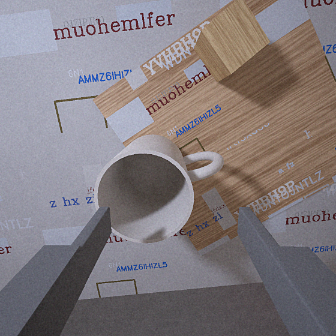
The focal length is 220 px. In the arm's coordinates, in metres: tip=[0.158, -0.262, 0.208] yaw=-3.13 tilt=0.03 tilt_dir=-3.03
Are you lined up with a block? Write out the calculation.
Block: at (230, 40)
Going straight down, the gripper lands at: (171, 170)
Error right in the image ~ 0.053 m
Error up in the image ~ 0.131 m
Image right, in the arm's axes = (cos(yaw), sin(yaw)) = (cos(-3.13), sin(-3.13)) = (-1.000, -0.012)
Image up, in the arm's axes = (-sin(yaw), cos(yaw)) = (0.012, -1.000)
Move = error right * image right + error up * image up = 0.053 * (-1.000, -0.012) + 0.131 * (0.012, -1.000) = (-0.051, -0.132) m
New position = tip + move = (0.158, -0.262) + (-0.051, -0.132) = (0.107, -0.394) m
Distance to move = sqrt((-0.051)**2 + (-0.132)**2) = 0.142 m
Lined up (within 0.02 m)? 0.142 >= 0.02, so no
